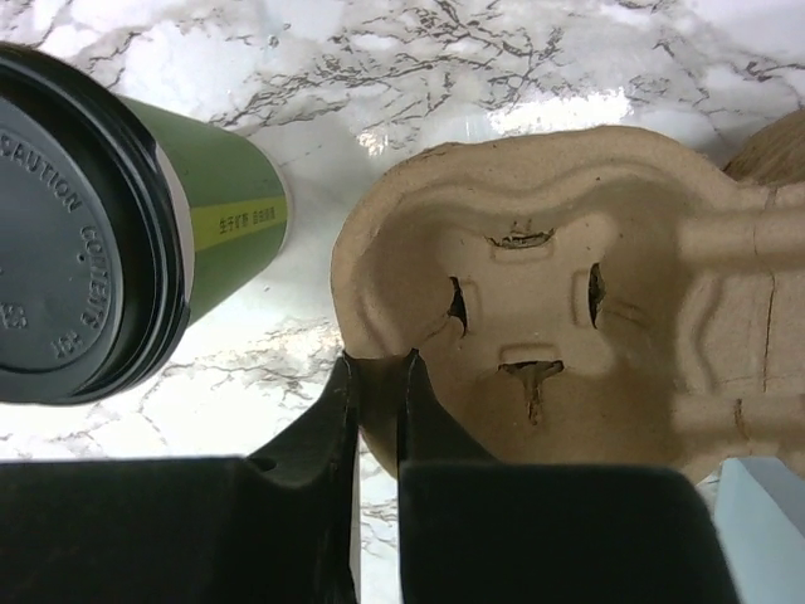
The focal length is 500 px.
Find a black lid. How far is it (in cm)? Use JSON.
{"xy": [93, 305], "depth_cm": 11.2}
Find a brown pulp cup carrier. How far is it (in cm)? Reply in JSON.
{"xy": [594, 288], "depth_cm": 16.7}
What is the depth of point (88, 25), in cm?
21.5
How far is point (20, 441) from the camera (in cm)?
28.9
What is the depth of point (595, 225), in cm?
15.0
